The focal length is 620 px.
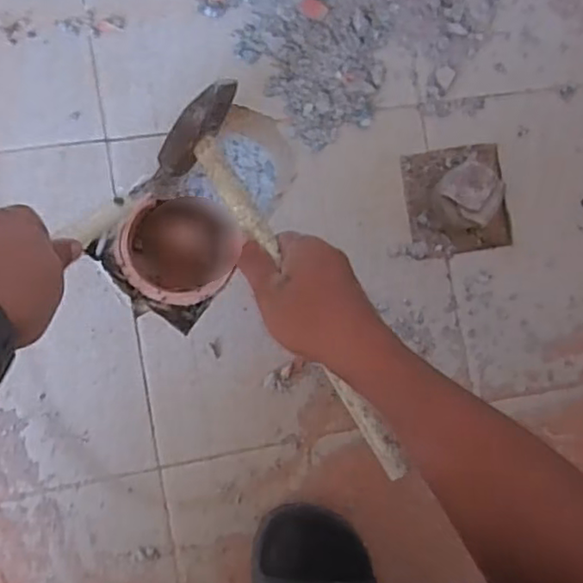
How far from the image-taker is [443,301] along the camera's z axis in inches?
23.85

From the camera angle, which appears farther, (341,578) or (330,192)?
(330,192)

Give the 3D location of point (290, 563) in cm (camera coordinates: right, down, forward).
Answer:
(0.0, 23.7, 54.0)

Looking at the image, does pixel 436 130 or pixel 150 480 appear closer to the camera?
pixel 150 480

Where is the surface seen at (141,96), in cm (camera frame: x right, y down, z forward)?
(-13.8, -18.0, 57.8)

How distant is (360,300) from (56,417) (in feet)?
1.003

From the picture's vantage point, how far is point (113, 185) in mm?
572

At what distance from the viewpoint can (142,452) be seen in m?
0.561

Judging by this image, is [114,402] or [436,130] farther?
[436,130]

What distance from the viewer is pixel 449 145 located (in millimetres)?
622

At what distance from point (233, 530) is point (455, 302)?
0.301 m

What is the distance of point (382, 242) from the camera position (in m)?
0.601

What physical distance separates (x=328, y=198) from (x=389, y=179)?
6.5cm

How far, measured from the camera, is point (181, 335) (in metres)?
0.568

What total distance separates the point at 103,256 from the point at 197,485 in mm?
226

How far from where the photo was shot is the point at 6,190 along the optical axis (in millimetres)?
559

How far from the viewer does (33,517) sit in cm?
54.8

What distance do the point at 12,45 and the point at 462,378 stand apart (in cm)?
52.3

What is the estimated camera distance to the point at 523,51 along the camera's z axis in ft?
2.091

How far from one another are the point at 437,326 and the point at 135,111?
0.352m

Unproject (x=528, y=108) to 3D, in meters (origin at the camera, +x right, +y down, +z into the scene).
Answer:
(0.245, -0.189, 0.631)
